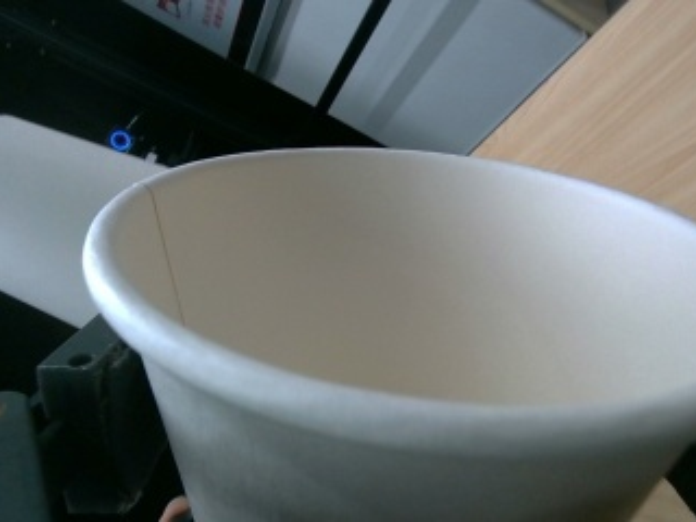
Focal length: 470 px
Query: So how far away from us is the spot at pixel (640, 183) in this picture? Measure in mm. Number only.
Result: 294
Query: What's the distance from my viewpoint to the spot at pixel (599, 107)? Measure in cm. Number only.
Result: 36.3
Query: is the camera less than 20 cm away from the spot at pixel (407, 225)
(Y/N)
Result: Y.
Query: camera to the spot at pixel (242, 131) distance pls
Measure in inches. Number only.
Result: 62.8
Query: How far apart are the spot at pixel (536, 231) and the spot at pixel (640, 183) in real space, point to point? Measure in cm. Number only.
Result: 23.5
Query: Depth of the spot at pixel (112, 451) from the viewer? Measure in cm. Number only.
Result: 6.8
